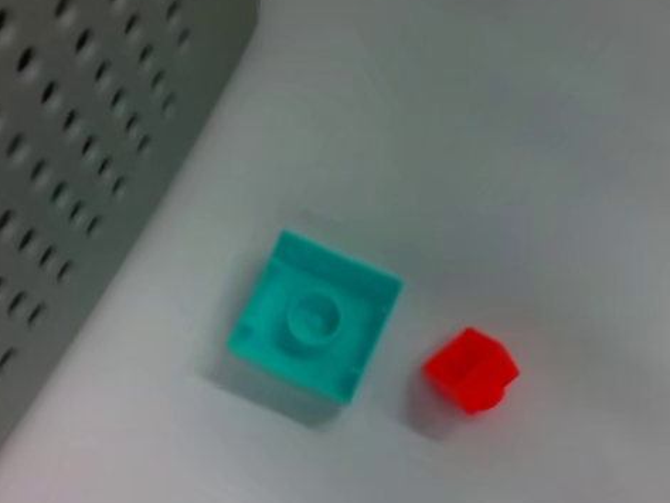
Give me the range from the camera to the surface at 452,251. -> 8.5 in
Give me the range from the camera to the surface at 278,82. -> 9.0 in
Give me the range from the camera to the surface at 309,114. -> 8.9 in
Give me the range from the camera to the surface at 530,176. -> 8.7 in
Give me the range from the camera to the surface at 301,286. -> 8.2 in
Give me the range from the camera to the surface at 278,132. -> 8.8 in
